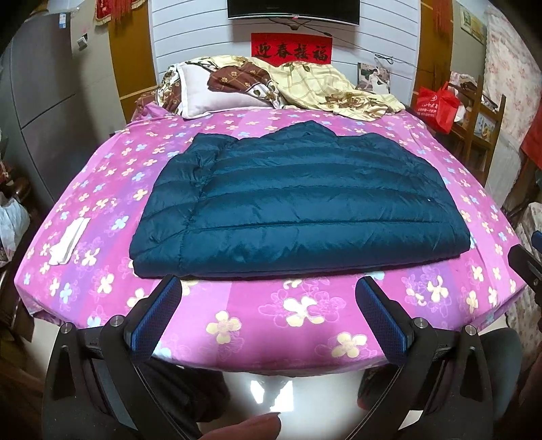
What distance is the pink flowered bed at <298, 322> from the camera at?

About 22.7 cm.

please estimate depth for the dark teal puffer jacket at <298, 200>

About 25.1 cm.

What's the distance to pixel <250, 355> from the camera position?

About 20.0 cm.

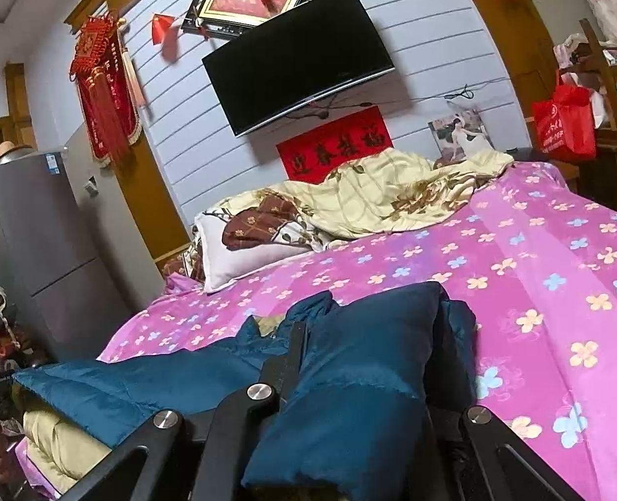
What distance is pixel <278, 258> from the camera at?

About 101.6 cm.

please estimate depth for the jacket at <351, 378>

About 7.7 cm.

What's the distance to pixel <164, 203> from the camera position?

About 152.8 cm.

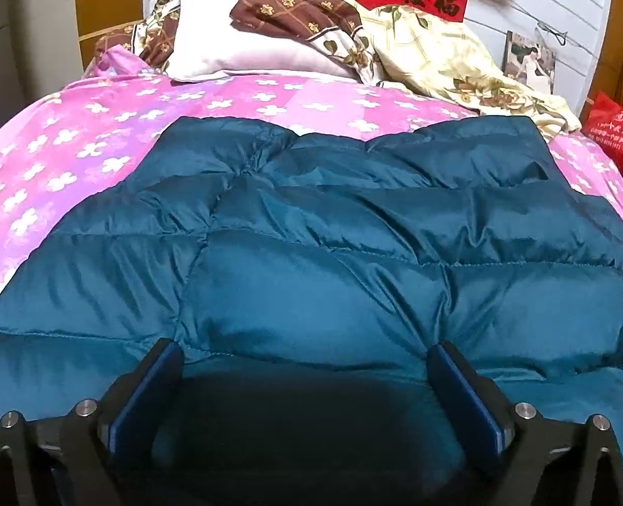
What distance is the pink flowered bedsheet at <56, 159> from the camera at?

About 30.4 cm.

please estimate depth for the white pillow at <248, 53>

About 53.0 cm.

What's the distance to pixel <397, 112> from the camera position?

About 45.8 cm.

